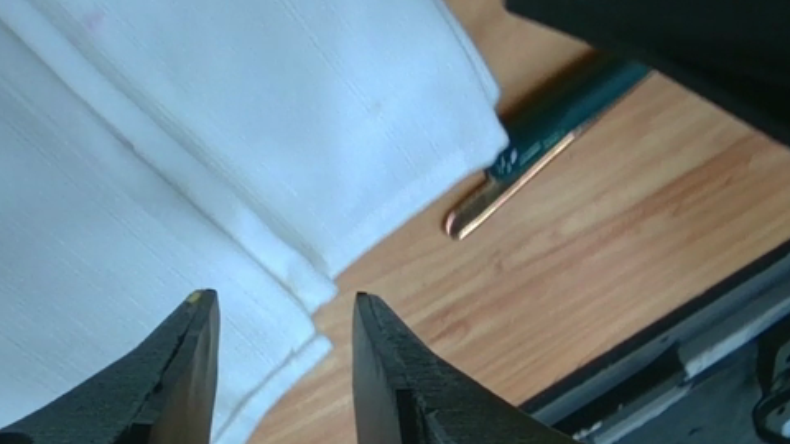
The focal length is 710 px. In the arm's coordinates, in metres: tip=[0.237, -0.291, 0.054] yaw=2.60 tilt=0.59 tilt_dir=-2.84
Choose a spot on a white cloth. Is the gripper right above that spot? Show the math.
White cloth: at (37, 74)
Going straight down, the gripper lands at: (209, 214)
Gap right in the image ~ -0.039 m
Gap up in the image ~ 0.042 m
Image right, in the arm's axes = (cos(yaw), sin(yaw)) = (cos(2.60), sin(2.60)) = (-0.857, 0.516)
Image up, in the arm's axes = (-sin(yaw), cos(yaw)) = (-0.516, -0.857)
Move = gap right * image right + gap up * image up = -0.039 * (-0.857, 0.516) + 0.042 * (-0.516, -0.857) = (0.012, -0.056) m
Goal = tip + move = (0.237, -0.291) + (0.012, -0.056) = (0.249, -0.347) m
Length of the move = sqrt(0.012**2 + (-0.056)**2) = 0.057 m
Lined up (within 0.02 m)? 0.057 >= 0.02, so no
